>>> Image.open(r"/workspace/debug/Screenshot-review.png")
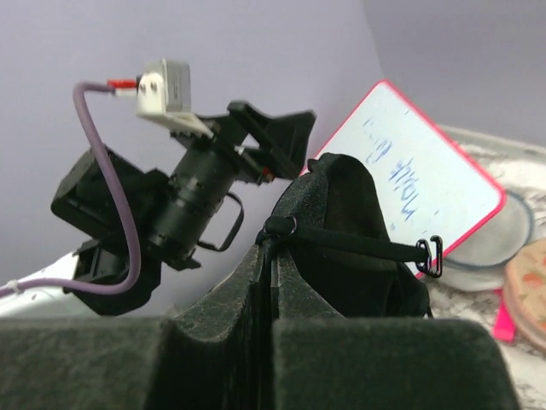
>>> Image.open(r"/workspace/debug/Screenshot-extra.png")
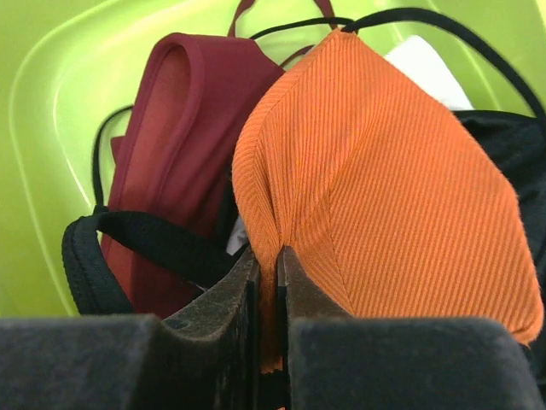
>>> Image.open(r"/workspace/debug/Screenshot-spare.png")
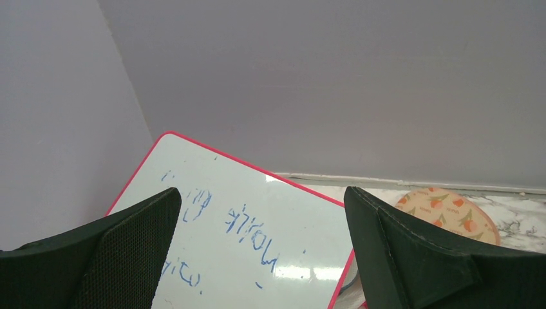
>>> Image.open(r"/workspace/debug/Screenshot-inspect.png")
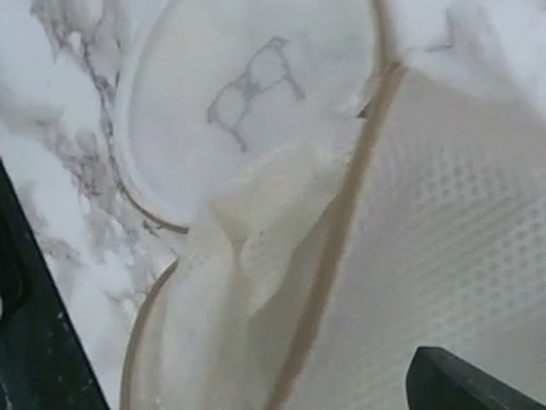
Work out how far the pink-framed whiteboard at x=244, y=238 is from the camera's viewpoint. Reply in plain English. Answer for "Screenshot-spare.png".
The pink-framed whiteboard at x=244, y=238 is at a depth of 16.7 inches.

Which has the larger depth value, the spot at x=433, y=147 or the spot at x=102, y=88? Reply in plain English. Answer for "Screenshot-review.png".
Checking the spot at x=433, y=147 against the spot at x=102, y=88, the farther from the camera turns out to be the spot at x=433, y=147.

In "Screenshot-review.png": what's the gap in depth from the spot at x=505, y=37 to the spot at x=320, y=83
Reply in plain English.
Behind the spot at x=505, y=37, at a greater camera distance, sits the spot at x=320, y=83, by 9.1 inches.

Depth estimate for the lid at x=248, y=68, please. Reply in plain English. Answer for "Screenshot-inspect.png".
The scene depth at the lid at x=248, y=68 is 15.8 inches.

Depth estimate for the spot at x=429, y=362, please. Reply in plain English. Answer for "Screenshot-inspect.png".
From where the picture was taken, the spot at x=429, y=362 is about 5.4 inches away.

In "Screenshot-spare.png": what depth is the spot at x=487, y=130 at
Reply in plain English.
The camera sees the spot at x=487, y=130 at a depth of 22.5 inches.

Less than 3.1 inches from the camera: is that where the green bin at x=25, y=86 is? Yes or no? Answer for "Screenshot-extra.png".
no

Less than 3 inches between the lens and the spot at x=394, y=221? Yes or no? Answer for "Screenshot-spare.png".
no

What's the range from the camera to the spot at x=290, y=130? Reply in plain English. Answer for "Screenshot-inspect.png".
The scene depth at the spot at x=290, y=130 is 15.0 inches.

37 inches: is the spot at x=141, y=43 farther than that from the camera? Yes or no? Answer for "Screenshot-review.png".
no

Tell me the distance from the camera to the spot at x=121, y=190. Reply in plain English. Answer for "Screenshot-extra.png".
The depth of the spot at x=121, y=190 is 6.1 inches.

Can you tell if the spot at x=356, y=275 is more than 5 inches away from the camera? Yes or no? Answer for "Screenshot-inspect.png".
yes

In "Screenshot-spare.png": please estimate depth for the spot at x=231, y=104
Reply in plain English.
The spot at x=231, y=104 sits 24.1 inches from the camera.

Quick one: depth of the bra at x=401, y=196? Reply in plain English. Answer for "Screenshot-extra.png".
Measured from the camera, the bra at x=401, y=196 is 5.4 inches away.

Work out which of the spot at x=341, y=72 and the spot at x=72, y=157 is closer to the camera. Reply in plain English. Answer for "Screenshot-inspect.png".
Between the spot at x=341, y=72 and the spot at x=72, y=157, the one more in the foreground is the spot at x=341, y=72.

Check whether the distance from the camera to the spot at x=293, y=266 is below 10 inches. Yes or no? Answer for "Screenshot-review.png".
yes

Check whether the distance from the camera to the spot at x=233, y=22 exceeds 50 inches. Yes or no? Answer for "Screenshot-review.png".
no

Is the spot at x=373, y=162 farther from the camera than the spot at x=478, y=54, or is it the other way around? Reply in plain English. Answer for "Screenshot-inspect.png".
Out of the spot at x=373, y=162 and the spot at x=478, y=54, the one further from the camera is the spot at x=478, y=54.

